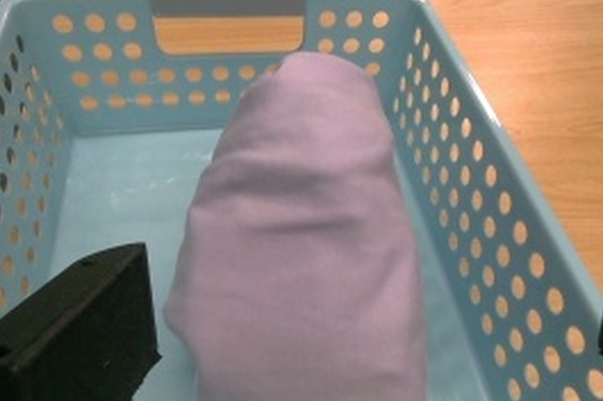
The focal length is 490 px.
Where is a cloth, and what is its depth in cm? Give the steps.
Location: (294, 306)
Edges: (167, 301), (417, 267)
Apparent size = √((417 - 167)² + (301 - 267)²) = 252 px
Physical size ≈ 8.5 cm
Distance = focal length × physical size / apparent size = 490 × 8.5 / 252 = 16.5 cm
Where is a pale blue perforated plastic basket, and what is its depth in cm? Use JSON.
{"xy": [92, 112], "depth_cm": 28.1}
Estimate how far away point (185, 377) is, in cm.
21.1
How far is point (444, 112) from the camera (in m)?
0.243
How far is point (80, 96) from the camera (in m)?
0.273
